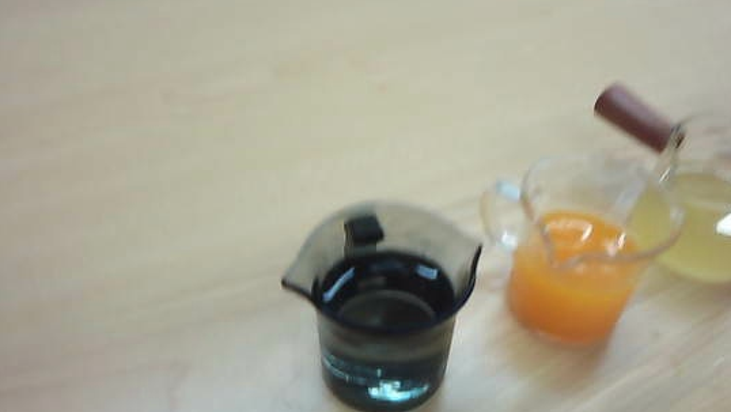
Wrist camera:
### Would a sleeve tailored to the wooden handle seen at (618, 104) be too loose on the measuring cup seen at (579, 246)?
no

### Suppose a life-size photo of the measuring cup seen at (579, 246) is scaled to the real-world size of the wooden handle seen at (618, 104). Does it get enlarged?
no

